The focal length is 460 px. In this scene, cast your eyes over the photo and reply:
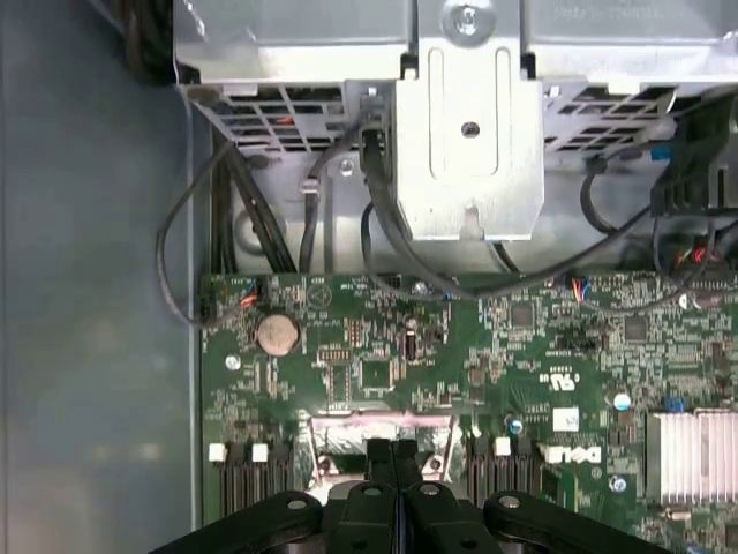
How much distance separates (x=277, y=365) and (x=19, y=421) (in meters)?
0.127

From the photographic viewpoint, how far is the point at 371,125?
17.0 centimetres

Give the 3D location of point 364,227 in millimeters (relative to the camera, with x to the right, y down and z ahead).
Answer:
(-1, -22, 188)

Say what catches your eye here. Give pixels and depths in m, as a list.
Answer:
- green board (461, 347): 0.230 m

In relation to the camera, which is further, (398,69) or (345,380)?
(345,380)

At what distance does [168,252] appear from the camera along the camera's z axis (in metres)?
0.200

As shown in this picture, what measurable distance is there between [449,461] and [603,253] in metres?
0.134

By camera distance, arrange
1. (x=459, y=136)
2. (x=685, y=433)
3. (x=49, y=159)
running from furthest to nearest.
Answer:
(x=685, y=433) > (x=459, y=136) > (x=49, y=159)

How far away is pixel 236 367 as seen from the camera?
22.9 cm

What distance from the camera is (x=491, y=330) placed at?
23.0 cm

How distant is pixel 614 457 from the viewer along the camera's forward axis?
0.230 meters

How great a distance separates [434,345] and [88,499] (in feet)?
0.507

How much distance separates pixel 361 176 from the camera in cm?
24.3

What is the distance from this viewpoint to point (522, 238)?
0.491ft

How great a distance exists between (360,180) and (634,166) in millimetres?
148

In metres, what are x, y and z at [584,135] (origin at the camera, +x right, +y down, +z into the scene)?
(0.101, -0.068, 0.211)

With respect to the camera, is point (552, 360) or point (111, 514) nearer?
point (111, 514)

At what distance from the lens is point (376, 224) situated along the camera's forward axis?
0.801 ft
